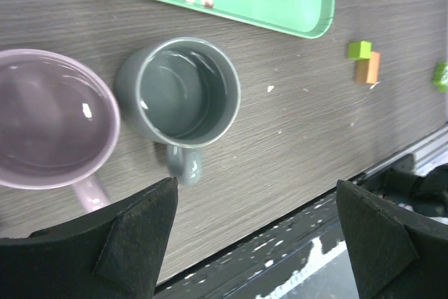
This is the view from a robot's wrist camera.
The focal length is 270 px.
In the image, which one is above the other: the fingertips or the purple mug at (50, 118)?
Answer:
The purple mug at (50, 118) appears above the fingertips in the image.
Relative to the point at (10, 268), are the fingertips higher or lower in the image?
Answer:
In the image, the fingertips appear higher than the point at (10, 268).
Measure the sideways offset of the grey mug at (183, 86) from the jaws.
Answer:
The side offset from the fingertips to the grey mug at (183, 86) works out to 3.3 in to the left.
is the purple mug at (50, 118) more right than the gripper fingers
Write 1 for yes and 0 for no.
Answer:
0
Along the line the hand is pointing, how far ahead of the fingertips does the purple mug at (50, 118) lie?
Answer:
For the fingertips to be even with the purple mug at (50, 118), the arm must advance 3.7 in.
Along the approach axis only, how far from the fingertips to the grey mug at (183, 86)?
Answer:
The along-axis distance from the fingertips to the grey mug at (183, 86) works out to 6.5 in.
